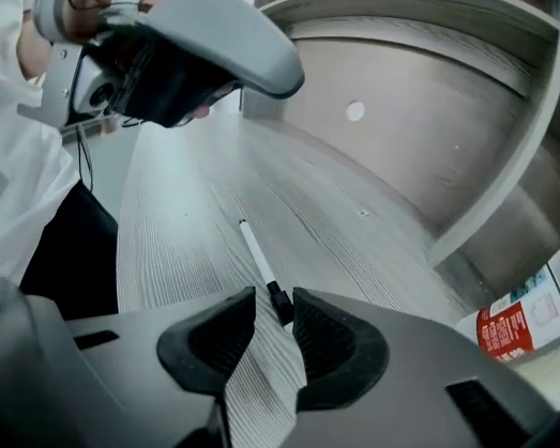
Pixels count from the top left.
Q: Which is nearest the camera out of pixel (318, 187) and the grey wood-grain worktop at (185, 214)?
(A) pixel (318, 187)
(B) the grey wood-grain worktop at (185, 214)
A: B
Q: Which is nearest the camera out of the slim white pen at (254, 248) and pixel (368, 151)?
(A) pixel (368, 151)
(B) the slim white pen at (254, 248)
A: B
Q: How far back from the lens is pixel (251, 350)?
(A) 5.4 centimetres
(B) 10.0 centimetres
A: B
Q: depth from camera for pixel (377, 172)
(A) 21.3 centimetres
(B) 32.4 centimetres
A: B
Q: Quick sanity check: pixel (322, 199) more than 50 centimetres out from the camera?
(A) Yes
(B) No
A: B
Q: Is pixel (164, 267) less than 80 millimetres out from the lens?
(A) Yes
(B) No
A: B
